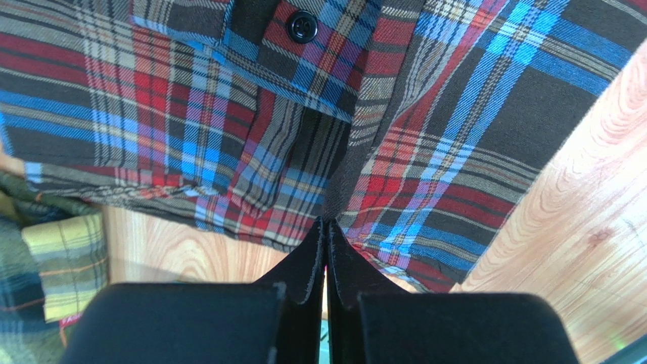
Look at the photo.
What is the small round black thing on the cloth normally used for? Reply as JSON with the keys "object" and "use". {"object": "button", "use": "fastening a garment or a pocket flap"}
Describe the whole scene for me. A crumpled plaid garment in red, blue, black and white lies on a light surface with a wood-grain pattern, with the black gripper reaching over it. Another checked cloth with green and yellow in it is at the lower left, and some teal material shows along the bottom edge.
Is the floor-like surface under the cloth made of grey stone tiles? No, it has a light wood look.
In this image, is the shirt at (x=250, y=114) over 40 centimetres away from the camera? No.
Need depth of the point at (x=353, y=67) from the camera. Use centimetres. Reply in plain English. The camera is separated from the point at (x=353, y=67) by 15.0 centimetres.
Of the point at (x=28, y=39) and the point at (x=220, y=261), which sits deeper in the scene? Reply in plain English. Between the point at (x=220, y=261) and the point at (x=28, y=39), the one that lies farther from the camera is the point at (x=220, y=261).
